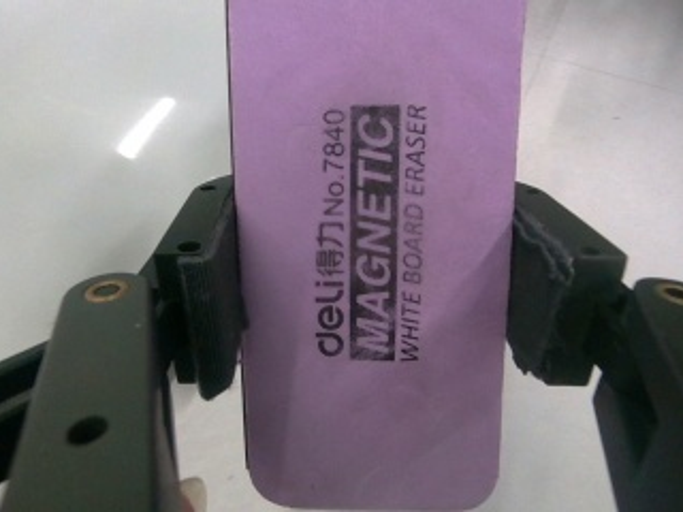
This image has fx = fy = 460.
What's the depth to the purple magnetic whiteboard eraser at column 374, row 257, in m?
0.090 m.
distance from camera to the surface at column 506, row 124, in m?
0.085 m.
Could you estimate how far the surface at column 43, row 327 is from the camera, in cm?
19.0 cm.
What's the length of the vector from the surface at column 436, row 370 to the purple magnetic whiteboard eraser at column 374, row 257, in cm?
2.6 cm.
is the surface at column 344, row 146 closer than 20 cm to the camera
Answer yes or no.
Yes.
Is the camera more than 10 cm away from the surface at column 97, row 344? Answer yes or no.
No.
